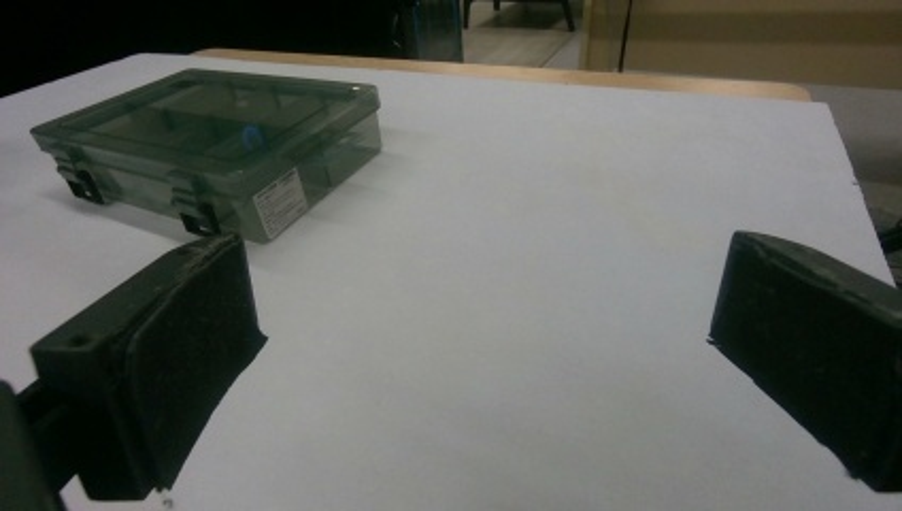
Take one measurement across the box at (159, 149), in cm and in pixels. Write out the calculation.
Actual size ≈ 21.8 cm
Edge pixels: (34, 139), (360, 166)
Size in pixels = √((360 − 34)² + (166 − 139)²) = 327 px
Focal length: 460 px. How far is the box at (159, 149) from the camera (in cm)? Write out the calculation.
Distance = focal length × actual size / size in pixels = 460 × 21.8 / 327 = 30.7 cm
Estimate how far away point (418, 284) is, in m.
0.232
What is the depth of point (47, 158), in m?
0.392
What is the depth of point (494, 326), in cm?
20.5
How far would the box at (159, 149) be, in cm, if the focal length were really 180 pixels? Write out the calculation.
Distance = focal length × actual size / size in pixels = 180 × 21.8 / 327 = 12.0 cm
